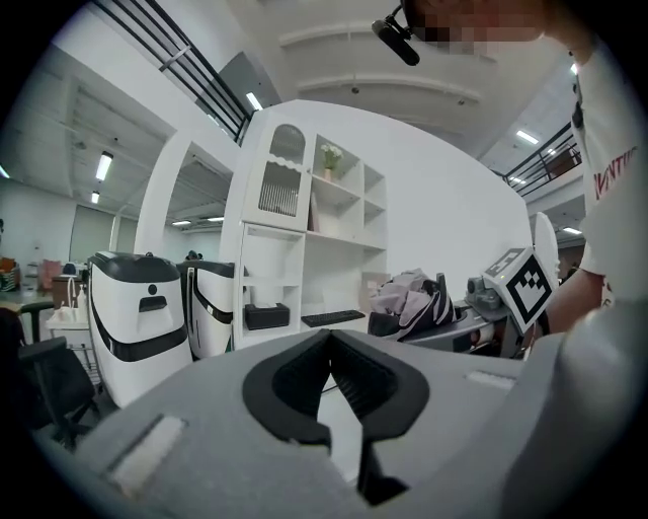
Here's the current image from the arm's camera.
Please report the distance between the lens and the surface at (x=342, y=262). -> 1.286 m
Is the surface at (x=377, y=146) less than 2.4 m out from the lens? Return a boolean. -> true
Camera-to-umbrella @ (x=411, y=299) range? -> 0.155 m
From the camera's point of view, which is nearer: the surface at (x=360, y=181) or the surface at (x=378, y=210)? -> the surface at (x=360, y=181)
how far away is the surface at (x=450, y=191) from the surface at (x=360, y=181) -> 0.967 m
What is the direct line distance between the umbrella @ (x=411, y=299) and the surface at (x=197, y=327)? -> 1.516 m
